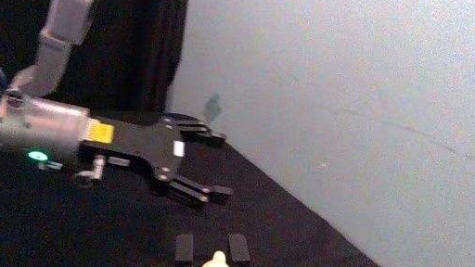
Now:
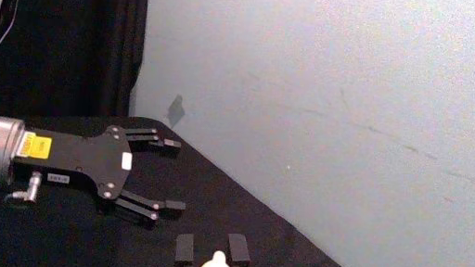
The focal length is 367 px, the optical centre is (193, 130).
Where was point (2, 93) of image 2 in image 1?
hidden
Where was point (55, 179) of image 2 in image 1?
[115, 162]
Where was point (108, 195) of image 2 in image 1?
[163, 177]
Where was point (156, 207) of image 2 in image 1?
[206, 191]
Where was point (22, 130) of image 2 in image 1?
[88, 117]
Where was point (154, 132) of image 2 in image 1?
[201, 124]
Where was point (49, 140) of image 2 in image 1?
[111, 127]
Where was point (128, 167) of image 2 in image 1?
[180, 154]
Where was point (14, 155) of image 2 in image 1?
[82, 138]
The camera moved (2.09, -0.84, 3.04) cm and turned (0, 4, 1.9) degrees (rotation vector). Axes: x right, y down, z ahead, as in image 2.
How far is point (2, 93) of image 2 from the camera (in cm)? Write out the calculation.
In image 1: hidden, so can't triangulate
Depth by eye ≈ 87.5 cm
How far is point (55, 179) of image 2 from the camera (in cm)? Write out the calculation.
In image 1: (115, 162)
Lens distortion: small
With the camera's turn undone = (115, 162) rotated by (0, -4, -1.9) degrees = (89, 166)
Disparity in x = 89 - 55 = 34 px
Pixels from centre = 89 - 193 = -104 px
Depth = (focal length · move right - pixels from centre · move ahead) / disparity = (367 · 2.09 - (-104) · 3.04) / 34 = (767.03 - (-316.16)) / 34 = 1083.19 / 34 = 31.9 cm
